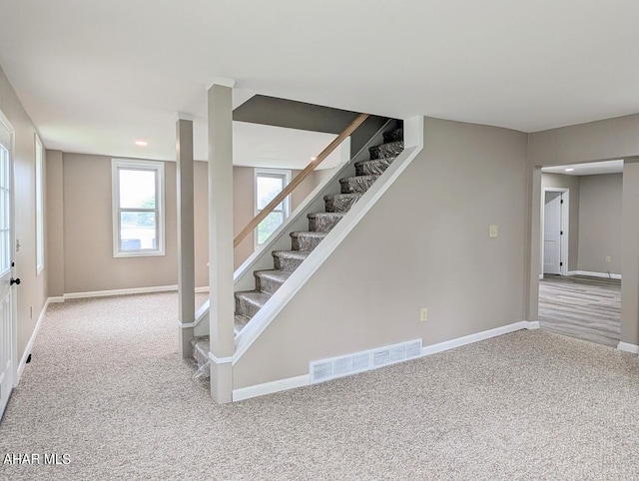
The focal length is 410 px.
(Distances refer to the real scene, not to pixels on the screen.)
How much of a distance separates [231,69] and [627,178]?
388 centimetres

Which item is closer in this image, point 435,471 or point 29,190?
point 435,471

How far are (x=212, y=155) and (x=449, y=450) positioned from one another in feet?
7.69

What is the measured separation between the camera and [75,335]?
14.7 feet

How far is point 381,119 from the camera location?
4895mm

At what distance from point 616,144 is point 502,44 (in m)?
2.41

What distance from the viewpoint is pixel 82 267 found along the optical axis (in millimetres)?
6473

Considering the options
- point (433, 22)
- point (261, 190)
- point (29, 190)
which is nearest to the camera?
point (433, 22)

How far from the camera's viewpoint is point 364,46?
2223 mm

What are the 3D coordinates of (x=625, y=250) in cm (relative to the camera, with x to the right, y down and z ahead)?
(302, 10, 402)

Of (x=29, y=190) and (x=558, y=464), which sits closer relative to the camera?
(x=558, y=464)

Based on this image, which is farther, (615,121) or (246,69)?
(615,121)

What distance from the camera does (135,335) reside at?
177 inches

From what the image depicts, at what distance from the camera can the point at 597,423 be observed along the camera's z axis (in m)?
2.57

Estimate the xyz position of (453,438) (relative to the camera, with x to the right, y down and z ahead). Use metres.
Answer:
(0.79, 1.16, 2.39)

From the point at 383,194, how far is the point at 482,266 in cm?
151

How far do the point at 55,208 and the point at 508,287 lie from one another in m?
6.35

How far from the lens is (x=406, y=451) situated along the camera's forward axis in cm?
226

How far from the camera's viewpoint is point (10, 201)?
302 cm

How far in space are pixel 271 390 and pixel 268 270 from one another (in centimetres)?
140

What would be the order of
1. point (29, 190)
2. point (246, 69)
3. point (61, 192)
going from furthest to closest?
1. point (61, 192)
2. point (29, 190)
3. point (246, 69)

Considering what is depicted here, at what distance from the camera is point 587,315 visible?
17.6ft

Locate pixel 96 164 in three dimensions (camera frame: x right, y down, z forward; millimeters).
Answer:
(-3538, -1211, 6457)
